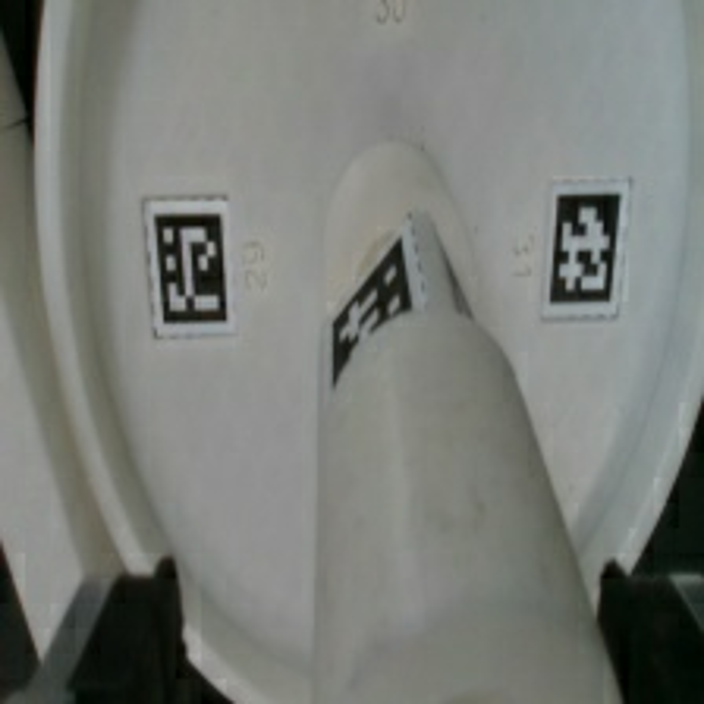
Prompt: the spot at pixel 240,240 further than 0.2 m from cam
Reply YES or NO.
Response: NO.

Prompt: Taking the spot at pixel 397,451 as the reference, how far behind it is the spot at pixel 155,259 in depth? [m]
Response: 0.080

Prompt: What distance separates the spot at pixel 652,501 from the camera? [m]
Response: 0.162

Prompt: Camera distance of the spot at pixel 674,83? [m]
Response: 0.147

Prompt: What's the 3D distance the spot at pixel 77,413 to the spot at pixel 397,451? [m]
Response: 0.117

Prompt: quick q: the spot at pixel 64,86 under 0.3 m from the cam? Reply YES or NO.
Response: YES.

